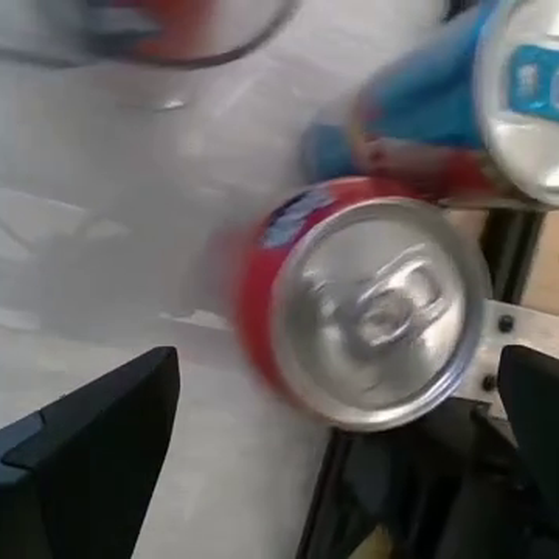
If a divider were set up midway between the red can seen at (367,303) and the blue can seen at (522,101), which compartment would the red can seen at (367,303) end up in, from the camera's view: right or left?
left
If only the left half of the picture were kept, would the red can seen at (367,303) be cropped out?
yes
